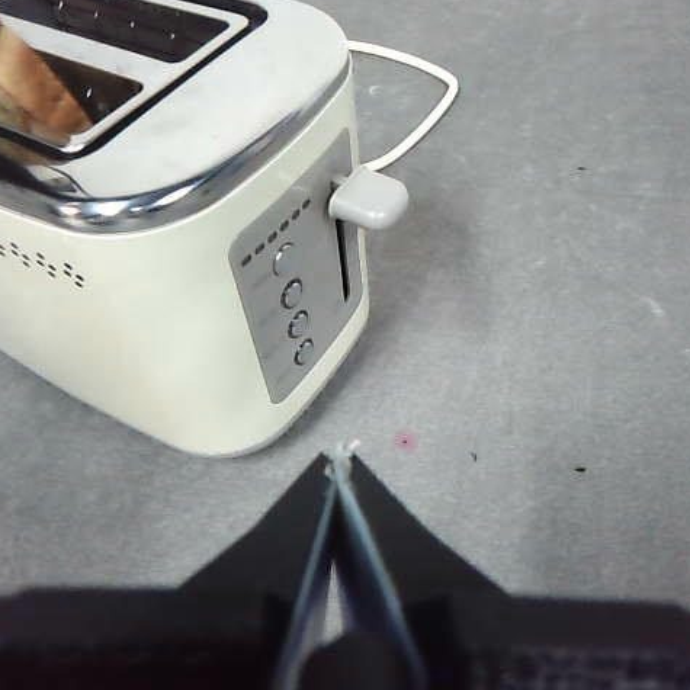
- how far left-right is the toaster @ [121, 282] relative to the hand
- Left: 7.8 centimetres
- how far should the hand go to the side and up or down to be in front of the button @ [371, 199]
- Right: 1.0 centimetres, up: 2.8 centimetres
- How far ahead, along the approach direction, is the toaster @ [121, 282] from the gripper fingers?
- 10.4 centimetres
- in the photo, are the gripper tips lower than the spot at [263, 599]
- No
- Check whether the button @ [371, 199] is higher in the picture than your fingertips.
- Yes
